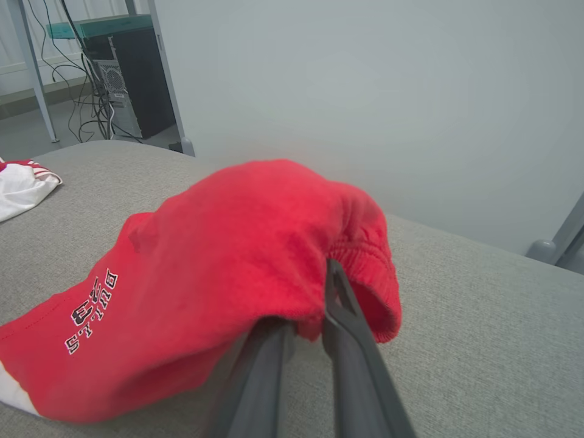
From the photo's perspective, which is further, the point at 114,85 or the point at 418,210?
the point at 114,85

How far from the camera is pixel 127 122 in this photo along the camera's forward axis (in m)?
1.334

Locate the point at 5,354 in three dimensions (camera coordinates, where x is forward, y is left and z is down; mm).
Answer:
(213, 211, 99)

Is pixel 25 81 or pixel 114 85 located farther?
pixel 25 81

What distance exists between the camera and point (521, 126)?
1.585 ft

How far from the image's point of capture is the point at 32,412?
188mm

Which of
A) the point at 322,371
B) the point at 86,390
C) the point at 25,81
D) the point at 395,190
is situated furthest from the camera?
the point at 25,81

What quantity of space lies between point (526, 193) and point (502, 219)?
0.213 ft

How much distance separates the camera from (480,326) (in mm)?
237

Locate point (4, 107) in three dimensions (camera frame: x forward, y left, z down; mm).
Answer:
(1518, 1409, -544)

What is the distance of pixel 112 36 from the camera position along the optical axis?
1.147 meters

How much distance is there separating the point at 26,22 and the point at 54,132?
0.476 metres

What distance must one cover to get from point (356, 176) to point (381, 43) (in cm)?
26.3

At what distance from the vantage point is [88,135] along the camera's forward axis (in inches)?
59.50

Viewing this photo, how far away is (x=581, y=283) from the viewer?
28.6cm

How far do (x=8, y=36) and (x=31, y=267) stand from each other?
6.306 feet

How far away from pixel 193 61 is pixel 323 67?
1.172 ft

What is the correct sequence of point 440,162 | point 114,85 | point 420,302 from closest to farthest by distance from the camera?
point 420,302, point 440,162, point 114,85

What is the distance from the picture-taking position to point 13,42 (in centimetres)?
155.2

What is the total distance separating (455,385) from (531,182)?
0.482 meters

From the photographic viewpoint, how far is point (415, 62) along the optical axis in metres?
0.522

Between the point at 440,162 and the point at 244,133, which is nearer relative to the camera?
the point at 440,162

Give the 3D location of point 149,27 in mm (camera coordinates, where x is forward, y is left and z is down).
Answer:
(1264, 570, -766)
